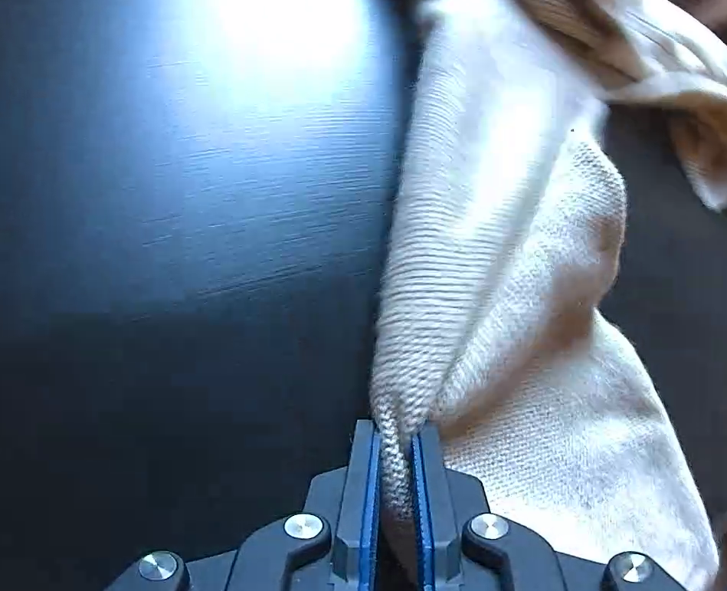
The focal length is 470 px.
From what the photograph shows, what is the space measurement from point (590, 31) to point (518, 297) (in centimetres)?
22.4

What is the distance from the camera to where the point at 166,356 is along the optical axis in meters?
0.129

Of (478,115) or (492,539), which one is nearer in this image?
(492,539)

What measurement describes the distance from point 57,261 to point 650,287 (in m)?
0.268

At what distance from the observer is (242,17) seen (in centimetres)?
18.2

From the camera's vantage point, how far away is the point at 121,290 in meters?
0.131

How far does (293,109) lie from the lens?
0.569 feet

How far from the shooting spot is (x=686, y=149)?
0.945ft

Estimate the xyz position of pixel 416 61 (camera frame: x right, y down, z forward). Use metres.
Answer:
(0.024, -0.113, 0.207)

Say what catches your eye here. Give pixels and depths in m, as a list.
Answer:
- dark table [99, 157]: 0.142 m
- cream knitted sweater [505, 249]: 0.151 m

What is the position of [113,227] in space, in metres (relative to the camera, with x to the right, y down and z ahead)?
(-0.081, -0.022, 0.136)

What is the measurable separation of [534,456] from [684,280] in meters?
0.172

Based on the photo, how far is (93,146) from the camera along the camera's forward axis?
0.465ft

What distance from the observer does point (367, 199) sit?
170 millimetres

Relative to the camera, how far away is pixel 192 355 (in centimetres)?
13.1

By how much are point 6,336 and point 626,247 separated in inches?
10.76

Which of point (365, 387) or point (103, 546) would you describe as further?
point (365, 387)

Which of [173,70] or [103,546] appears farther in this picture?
[173,70]
